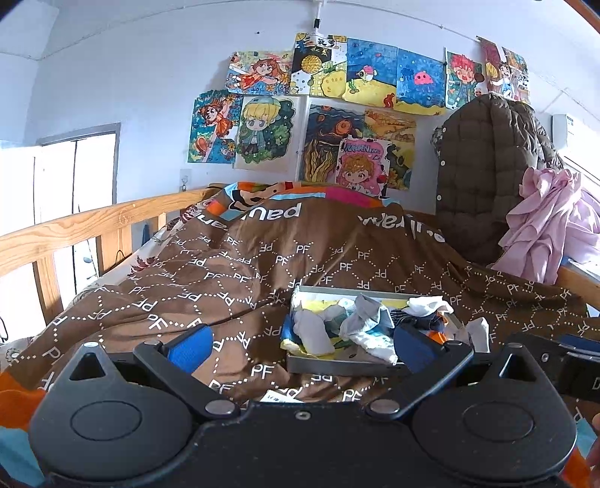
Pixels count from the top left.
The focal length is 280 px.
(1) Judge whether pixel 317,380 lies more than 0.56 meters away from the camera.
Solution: no
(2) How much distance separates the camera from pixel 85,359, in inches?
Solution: ~2.7 inches
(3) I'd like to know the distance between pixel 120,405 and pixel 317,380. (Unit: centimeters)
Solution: ~38.0 centimeters
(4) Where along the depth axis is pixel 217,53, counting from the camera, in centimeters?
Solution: ~110.2 centimeters
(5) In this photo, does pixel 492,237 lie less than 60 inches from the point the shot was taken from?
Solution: yes
